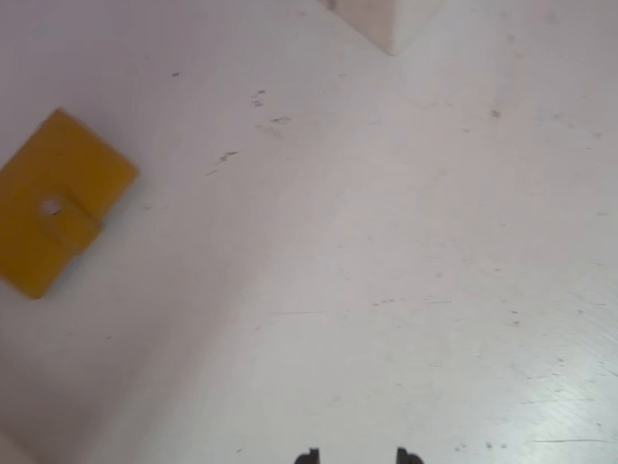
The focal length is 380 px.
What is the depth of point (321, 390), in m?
0.24
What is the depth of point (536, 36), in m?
0.29
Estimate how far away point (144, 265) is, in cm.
25.5
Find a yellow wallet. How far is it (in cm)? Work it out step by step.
Position in the image: (26, 224)
Edge pixels: (2, 168), (90, 242)
Size in the image = sqrt((90 - 2)^2 + (242 - 168)^2) = 115 px
Real size ≈ 7.8 cm
Distance = focal length * real size / size in the image = 380 * 7.8 / 115 = 25.8 cm
